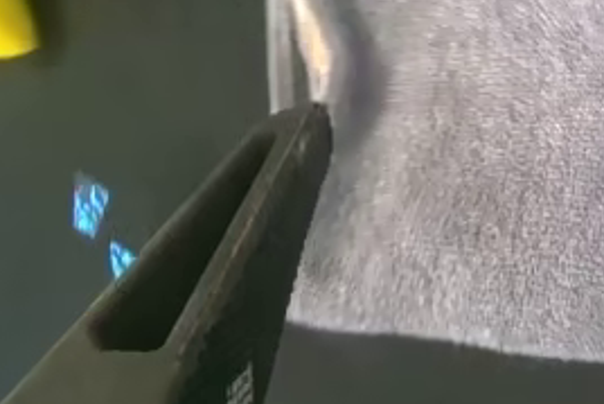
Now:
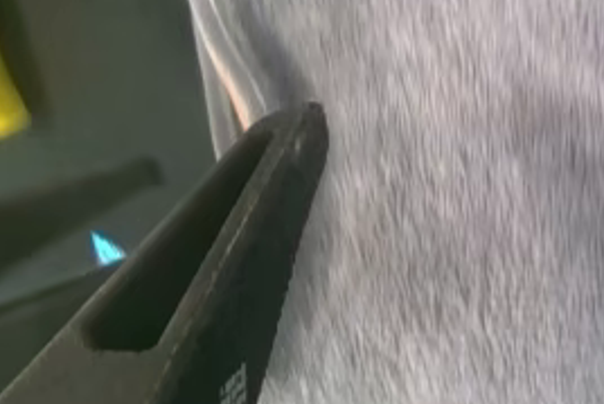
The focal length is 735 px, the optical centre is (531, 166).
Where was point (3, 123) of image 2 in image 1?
[15, 45]
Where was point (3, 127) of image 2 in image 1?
[13, 49]
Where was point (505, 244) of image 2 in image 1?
[541, 186]
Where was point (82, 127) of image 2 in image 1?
[93, 63]
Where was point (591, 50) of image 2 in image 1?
out of view
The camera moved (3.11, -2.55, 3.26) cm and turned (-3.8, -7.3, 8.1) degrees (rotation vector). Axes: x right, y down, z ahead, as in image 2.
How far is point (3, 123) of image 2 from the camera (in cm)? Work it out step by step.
In image 1: (15, 45)
Lens distortion: too large to triangulate
Depth ≈ 29.3 cm
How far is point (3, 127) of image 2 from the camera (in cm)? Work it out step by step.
In image 1: (13, 49)
Lens distortion: too large to triangulate
Depth ≈ 29.5 cm
